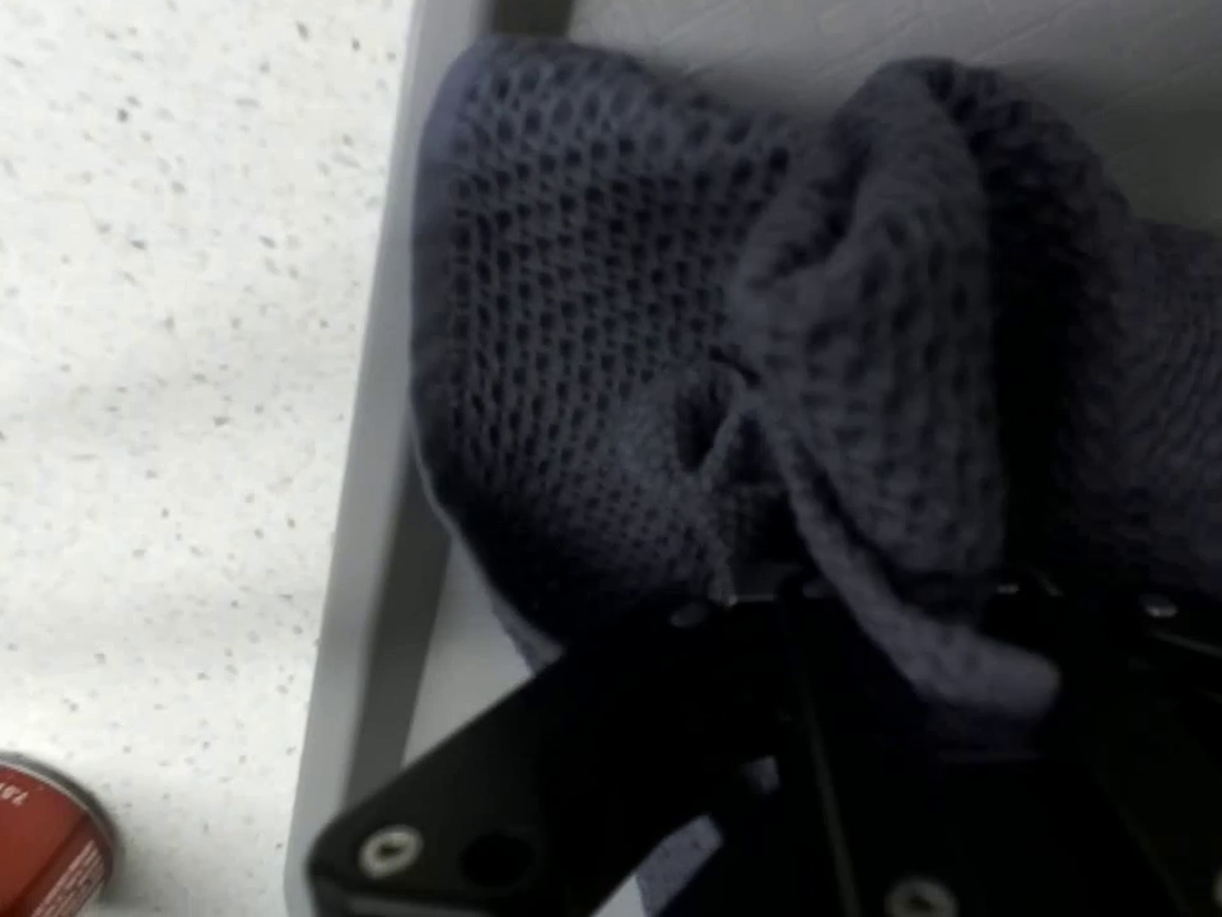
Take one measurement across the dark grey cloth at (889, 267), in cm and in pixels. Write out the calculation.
Real size ≈ 7.7 cm
Opposite edges: (851, 606), (913, 63)
Size in pixels = √((913 − 851)² + (606 − 63)²) = 547 px
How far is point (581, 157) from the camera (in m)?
0.143
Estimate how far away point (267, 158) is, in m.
0.168
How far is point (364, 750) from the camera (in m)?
0.216
